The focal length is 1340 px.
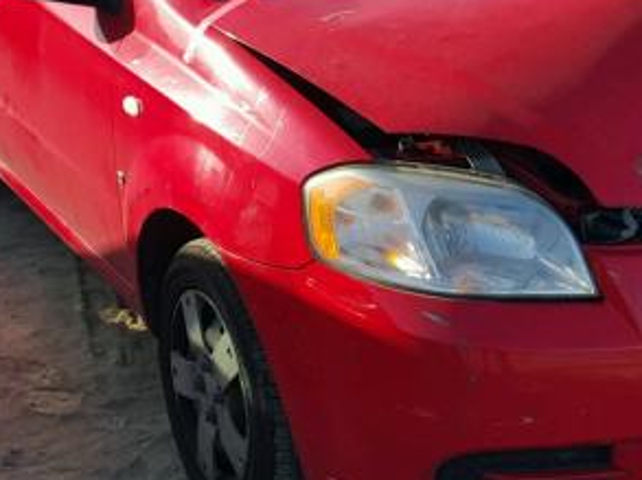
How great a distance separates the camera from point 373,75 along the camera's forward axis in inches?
103

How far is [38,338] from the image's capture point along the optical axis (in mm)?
4178

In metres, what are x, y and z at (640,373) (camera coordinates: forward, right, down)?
(2.39, 0.57, 0.24)

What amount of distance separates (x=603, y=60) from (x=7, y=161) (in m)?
2.26

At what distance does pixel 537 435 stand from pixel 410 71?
73 centimetres

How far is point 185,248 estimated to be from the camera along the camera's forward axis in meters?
2.97

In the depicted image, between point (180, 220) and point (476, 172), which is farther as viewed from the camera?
point (180, 220)

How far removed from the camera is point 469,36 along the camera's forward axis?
2.68 metres

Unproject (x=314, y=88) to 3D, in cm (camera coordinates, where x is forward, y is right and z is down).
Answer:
(268, -1, -30)

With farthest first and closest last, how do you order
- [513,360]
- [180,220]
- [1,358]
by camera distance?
[1,358], [180,220], [513,360]

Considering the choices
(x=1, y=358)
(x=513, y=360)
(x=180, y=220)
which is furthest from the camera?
(x=1, y=358)

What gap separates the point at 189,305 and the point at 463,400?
0.87 m

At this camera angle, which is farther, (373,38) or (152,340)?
(152,340)

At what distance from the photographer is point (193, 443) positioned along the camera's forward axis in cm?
320

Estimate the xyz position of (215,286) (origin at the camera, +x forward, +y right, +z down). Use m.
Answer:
(2.85, -0.22, 0.10)

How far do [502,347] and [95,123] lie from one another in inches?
56.2

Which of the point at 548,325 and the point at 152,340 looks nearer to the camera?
the point at 548,325

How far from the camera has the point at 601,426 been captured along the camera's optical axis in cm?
242

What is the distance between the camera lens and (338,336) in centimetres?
251

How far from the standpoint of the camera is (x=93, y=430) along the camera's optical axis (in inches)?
143

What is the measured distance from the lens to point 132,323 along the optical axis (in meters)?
4.21

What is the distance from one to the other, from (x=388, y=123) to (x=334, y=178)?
0.15m

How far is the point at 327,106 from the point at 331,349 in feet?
1.57
